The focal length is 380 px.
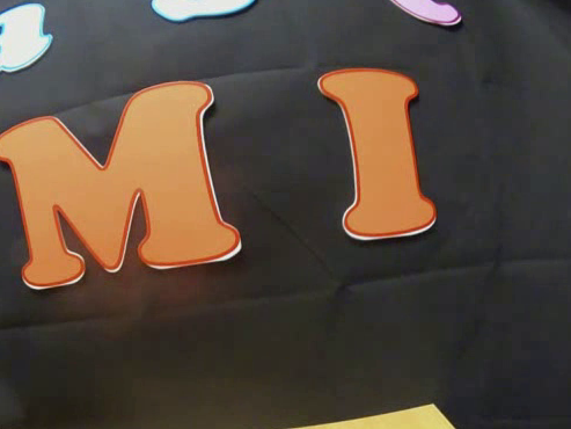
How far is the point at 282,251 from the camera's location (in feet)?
1.882

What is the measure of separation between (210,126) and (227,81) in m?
0.092

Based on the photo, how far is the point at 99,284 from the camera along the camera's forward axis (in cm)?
54.6

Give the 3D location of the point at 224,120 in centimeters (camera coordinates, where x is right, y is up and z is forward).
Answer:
(-8.5, 16.8, 55.8)

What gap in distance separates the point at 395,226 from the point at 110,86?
521 mm

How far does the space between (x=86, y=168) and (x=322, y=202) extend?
14.68 inches

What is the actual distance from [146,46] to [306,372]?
2.253 ft

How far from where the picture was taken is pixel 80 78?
1.751 feet

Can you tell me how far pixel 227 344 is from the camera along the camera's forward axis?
0.571m

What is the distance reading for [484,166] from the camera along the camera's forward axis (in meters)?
0.600

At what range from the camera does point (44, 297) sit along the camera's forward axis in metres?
0.533

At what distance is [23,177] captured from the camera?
515 mm

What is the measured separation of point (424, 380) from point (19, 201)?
2.692ft

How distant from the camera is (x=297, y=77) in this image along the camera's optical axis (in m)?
0.569

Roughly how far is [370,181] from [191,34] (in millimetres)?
396

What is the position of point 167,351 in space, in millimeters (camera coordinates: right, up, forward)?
(-196, -259, 561)

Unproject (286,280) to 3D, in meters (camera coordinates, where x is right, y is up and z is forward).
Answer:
(0.003, -0.115, 0.576)

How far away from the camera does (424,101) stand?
58.9 centimetres
